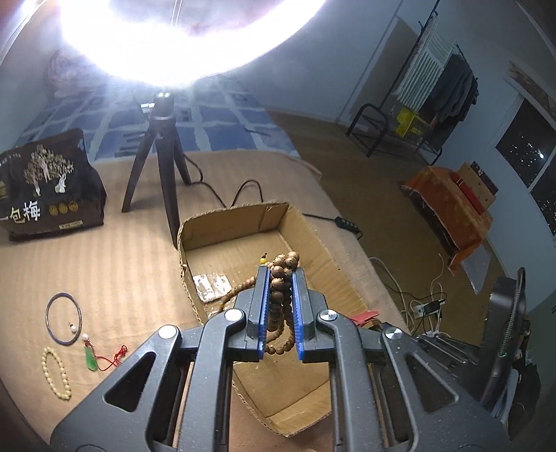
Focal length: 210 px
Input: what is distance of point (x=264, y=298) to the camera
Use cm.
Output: 9.1cm
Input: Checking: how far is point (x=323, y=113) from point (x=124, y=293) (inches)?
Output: 77.8in
